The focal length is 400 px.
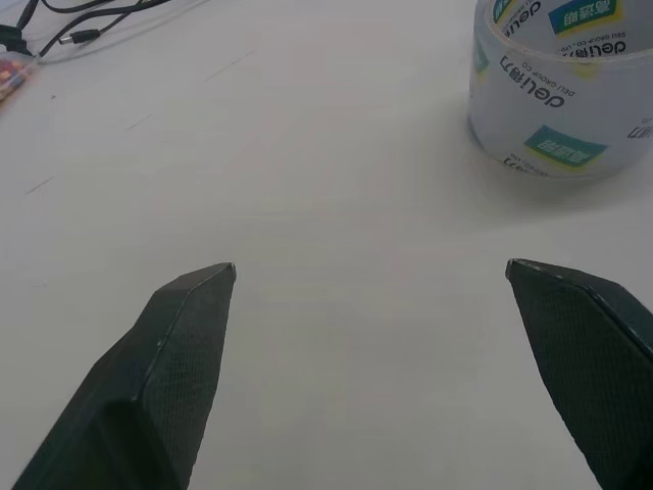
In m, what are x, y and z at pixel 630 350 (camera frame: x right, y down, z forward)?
(0.047, 0.016, 0.061)

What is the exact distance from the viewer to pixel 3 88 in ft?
1.207

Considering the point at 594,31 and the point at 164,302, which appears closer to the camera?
the point at 164,302

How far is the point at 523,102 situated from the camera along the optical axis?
0.162 metres

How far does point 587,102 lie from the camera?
148 mm

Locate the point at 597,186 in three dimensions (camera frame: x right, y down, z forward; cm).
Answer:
(12.1, -2.7, 17.7)

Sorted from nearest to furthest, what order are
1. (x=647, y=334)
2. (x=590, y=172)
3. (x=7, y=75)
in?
(x=647, y=334) < (x=590, y=172) < (x=7, y=75)

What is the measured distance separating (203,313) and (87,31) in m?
0.437

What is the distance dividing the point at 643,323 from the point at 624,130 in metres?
0.128

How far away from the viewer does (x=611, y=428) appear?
6.5 centimetres

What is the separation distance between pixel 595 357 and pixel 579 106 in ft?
0.395

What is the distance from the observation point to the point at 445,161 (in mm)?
205

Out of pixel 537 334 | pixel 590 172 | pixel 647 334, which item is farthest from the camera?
pixel 590 172

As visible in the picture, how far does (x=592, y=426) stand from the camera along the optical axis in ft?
0.229

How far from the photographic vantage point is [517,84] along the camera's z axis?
158mm

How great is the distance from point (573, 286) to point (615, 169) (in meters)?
0.137

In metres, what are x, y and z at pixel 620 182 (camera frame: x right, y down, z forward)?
(0.131, -0.029, 0.176)

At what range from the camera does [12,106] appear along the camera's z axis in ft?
1.183

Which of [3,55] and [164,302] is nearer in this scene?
[164,302]

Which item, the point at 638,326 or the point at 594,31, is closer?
the point at 638,326

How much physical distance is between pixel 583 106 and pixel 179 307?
0.160 metres

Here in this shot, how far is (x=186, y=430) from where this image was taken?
68mm

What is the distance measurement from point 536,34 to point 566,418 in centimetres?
18.4
